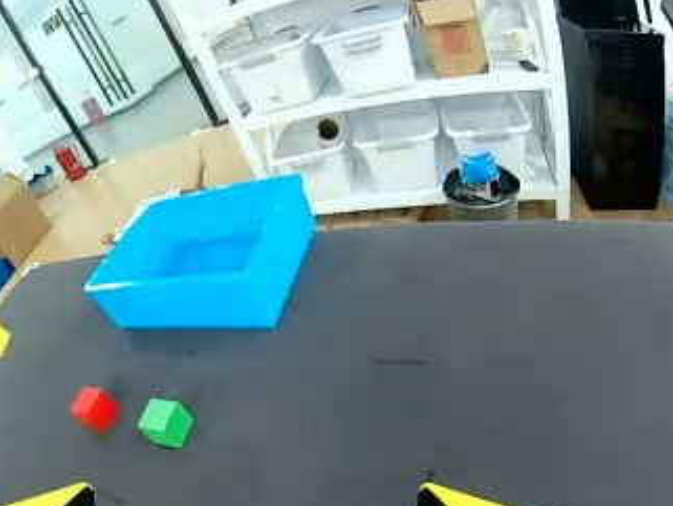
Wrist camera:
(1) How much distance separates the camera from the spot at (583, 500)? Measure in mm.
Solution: Close to 210 millimetres.
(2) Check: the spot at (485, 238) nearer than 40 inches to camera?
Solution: yes
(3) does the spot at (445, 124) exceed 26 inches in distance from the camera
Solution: yes
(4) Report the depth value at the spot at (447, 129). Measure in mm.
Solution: The camera is 1445 millimetres from the spot at (447, 129).
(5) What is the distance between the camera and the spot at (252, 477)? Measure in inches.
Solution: Its depth is about 11.3 inches.
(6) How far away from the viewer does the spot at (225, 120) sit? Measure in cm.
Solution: 349.5 centimetres from the camera.
